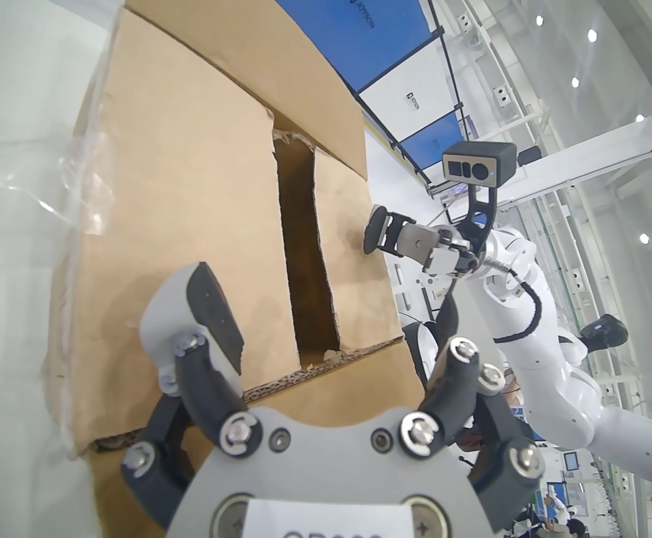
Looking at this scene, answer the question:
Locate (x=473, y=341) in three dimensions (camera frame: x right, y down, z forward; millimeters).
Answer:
(50, 25, 85)

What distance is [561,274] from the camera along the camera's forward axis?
5.780 meters

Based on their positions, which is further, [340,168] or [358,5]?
[358,5]

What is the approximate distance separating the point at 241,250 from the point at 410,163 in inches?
205.01

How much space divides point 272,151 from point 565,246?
26.276 ft

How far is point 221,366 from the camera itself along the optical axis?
0.082m

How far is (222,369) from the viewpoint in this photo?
0.264 ft

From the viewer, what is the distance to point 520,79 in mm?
5251

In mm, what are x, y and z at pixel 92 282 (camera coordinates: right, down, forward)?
(-95, 5, 91)

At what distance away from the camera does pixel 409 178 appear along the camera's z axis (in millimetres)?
4343

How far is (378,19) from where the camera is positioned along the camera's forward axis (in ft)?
6.599

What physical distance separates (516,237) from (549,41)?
8202 mm

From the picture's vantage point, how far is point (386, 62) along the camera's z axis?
2.475 metres

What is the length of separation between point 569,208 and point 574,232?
2.038 ft

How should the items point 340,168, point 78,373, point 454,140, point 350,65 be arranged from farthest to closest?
point 454,140, point 350,65, point 340,168, point 78,373

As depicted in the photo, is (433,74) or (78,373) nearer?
(78,373)

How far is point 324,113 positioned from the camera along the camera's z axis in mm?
300
